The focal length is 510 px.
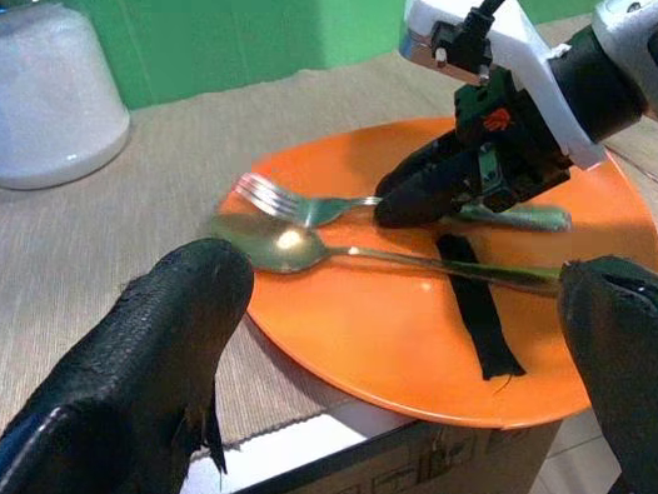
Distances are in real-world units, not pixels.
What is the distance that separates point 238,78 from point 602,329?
45.2cm

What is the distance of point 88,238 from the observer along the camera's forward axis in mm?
330

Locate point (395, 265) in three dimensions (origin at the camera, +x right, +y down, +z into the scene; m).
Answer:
(0.036, 0.010, 0.272)

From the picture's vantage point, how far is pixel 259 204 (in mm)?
310

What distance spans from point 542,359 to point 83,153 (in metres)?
0.33

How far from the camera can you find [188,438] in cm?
7.8

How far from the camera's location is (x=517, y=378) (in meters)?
0.21

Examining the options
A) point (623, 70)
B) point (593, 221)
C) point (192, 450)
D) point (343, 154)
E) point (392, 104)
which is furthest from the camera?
point (392, 104)

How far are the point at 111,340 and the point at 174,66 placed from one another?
0.44 metres

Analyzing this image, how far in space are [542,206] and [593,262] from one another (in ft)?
0.70

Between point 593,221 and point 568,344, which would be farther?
point 593,221

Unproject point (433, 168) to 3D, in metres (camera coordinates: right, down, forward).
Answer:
(0.055, -0.041, 0.264)

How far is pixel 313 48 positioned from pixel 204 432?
456 millimetres

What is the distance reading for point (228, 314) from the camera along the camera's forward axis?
94 mm

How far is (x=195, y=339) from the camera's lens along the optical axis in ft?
0.26

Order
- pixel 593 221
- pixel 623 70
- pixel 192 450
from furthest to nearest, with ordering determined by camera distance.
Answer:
1. pixel 593 221
2. pixel 623 70
3. pixel 192 450

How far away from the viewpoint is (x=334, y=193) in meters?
0.32

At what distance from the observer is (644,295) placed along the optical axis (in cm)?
7.5

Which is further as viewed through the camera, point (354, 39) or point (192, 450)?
point (354, 39)

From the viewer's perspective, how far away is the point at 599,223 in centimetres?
27.7

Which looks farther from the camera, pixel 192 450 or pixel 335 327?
pixel 335 327

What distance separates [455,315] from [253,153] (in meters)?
0.21

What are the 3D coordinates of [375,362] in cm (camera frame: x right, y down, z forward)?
(2.1, 5.1, 22.6)
